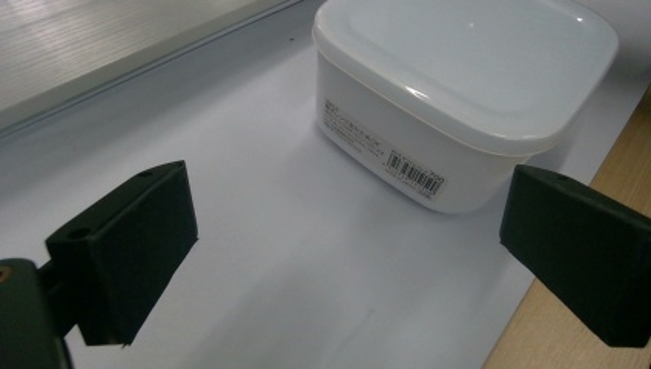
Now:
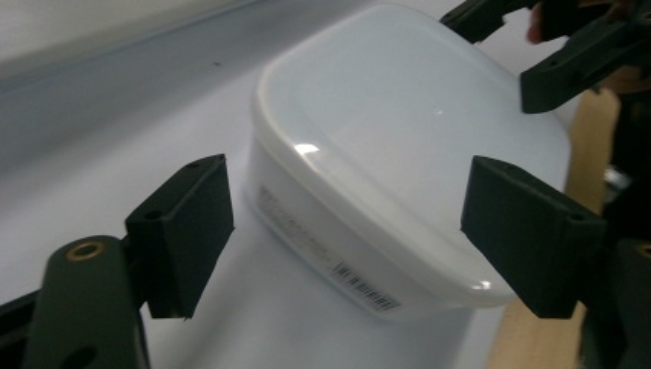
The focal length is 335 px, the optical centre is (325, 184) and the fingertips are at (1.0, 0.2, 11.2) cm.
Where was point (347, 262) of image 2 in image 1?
[396, 147]
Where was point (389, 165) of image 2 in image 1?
[426, 60]
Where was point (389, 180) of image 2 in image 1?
[427, 69]
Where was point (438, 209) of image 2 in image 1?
[474, 89]
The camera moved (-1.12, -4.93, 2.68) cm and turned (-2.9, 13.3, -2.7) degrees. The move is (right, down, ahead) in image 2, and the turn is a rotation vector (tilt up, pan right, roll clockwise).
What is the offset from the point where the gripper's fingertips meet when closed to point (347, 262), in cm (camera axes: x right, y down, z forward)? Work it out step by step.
Same point in image 1: (396, 147)
Lens distortion: small
Without the rotation = (396, 147) rotated by (2.9, -13.3, 2.7) degrees = (319, 132)
Parallax in y = 132 − 262 = -130 px
Pixels from centre = 132 − 184 = -52 px
Depth = (focal length × move down − pixels from centre × move ahead) / parallax = (335 × (-4.93) − (-52) × 2.68) / (-130) = (-1651.55 − (-139.36)) / (-130) = -1512.19 / (-130) = 11.6 cm
Right of the camera = (x − centre x) × depth / focal length = (347 − 325) × 11.6 / 335 = 0.8 cm
Down from the camera = (y − centre y) × depth / focal length = (262 − 184) × 11.6 / 335 = 2.7 cm
Offset = (right, down, depth) − fingertips = (0.8, 2.7, 11.6) − (1.0, 0.2, 11.2) = (-0.2, 2.5, 0.4) cm
Between the fingers? no
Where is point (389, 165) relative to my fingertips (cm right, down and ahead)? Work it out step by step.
Same point in image 1: (426, 60)
Lens distortion: small
Without the rotation = (426, 60) rotated by (2.9, -13.3, 2.7) degrees = (352, 49)
Parallax in y = 49 − 165 = -116 px
Pixels from centre = 49 − 184 = -135 px
Depth = (focal length × move down − pixels from centre × move ahead) / parallax = (335 × (-4.93) − (-135) × 2.68) / (-116) = (-1651.55 − (-361.8)) / (-116) = -1289.75 / (-116) = 11.1 cm
Right of the camera = (x − centre x) × depth / focal length = (389 − 325) × 11.1 / 335 = 2.1 cm
Down from the camera = (y − centre y) × depth / focal length = (165 − 184) × 11.1 / 335 = -0.6 cm
Offset = (right, down, depth) − fingertips = (2.1, -0.6, 11.1) − (1.0, 0.2, 11.2) = (1.1, -0.8, -0.1) cm
Between the fingers? yes
